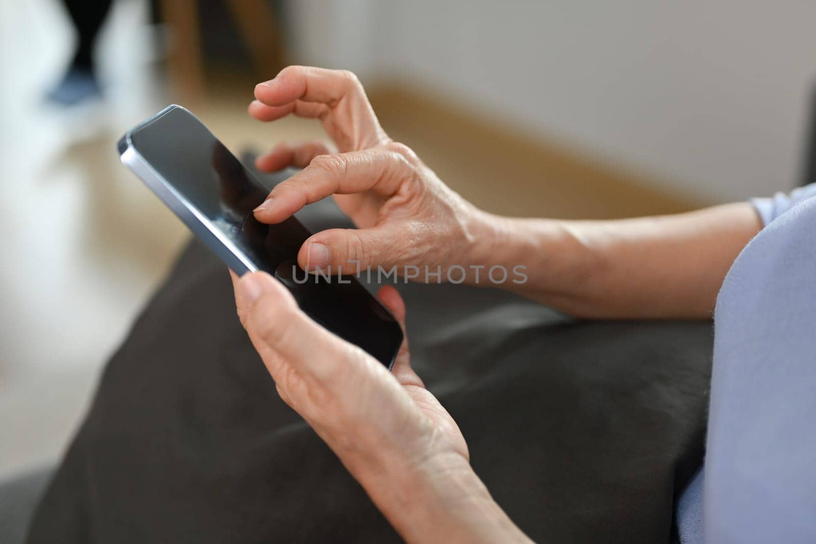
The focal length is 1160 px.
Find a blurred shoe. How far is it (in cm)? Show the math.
Location: (76, 88)
Edges: (48, 100), (96, 80)
Apparent size = √((96 − 48)² + (100 − 80)²) = 52 px
Real size ≈ 13.0 cm
Distance = focal length × real size ÷ apparent size = 1160 × 13.0 ÷ 52 = 290.0 cm
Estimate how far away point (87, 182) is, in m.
2.554
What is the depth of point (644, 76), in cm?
249.9
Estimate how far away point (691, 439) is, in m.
0.956
